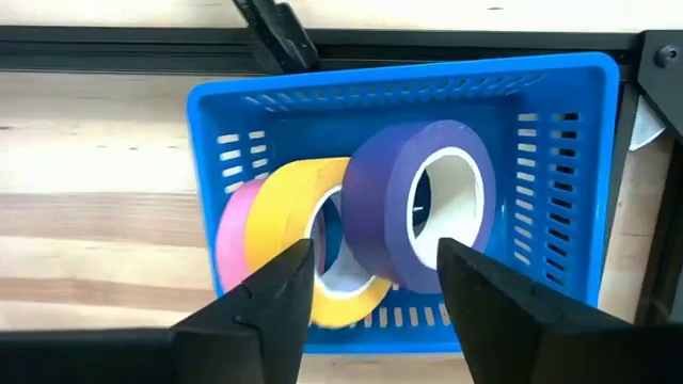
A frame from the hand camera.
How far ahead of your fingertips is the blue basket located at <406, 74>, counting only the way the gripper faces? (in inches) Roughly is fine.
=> 1
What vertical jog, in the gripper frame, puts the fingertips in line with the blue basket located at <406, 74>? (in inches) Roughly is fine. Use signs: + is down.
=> -2
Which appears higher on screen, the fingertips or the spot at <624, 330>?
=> the fingertips
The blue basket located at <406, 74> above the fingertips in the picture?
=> yes
